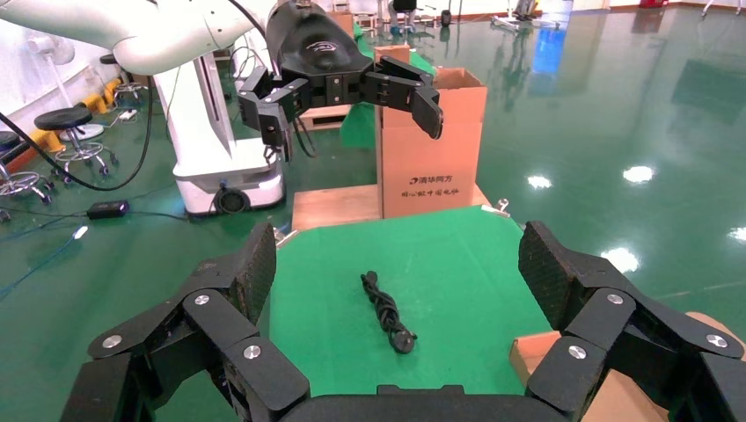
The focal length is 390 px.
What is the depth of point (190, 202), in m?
2.23
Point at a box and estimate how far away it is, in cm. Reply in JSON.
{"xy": [426, 166], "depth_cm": 162.3}
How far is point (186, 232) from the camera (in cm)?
217.9
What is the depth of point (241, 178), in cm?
223.8
